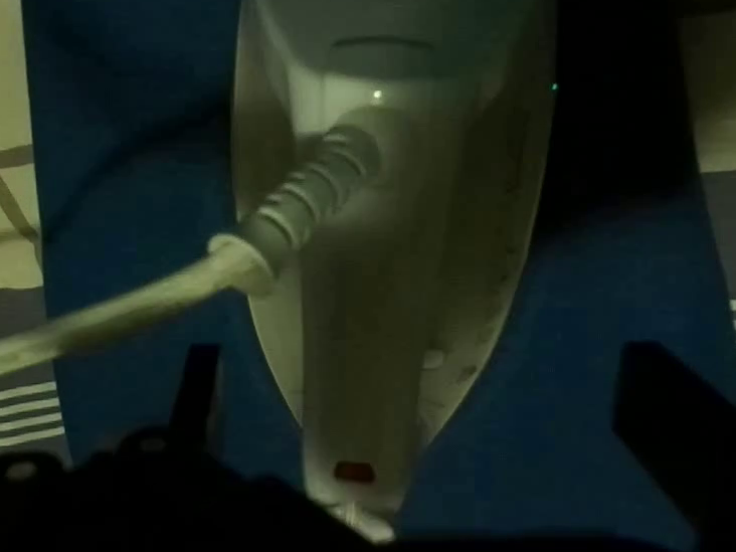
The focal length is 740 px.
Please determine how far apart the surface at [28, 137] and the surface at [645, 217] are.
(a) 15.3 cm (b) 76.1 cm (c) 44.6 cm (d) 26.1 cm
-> (d) 26.1 cm
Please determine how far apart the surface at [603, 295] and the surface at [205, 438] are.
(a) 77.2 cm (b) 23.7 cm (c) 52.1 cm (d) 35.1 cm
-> (b) 23.7 cm
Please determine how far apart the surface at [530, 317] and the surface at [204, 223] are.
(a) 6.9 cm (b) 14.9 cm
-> (b) 14.9 cm
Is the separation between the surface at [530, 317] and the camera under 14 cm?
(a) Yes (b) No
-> (b) No
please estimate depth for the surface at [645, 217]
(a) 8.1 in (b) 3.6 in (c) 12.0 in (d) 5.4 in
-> (c) 12.0 in
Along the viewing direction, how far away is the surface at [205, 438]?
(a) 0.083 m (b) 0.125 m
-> (b) 0.125 m
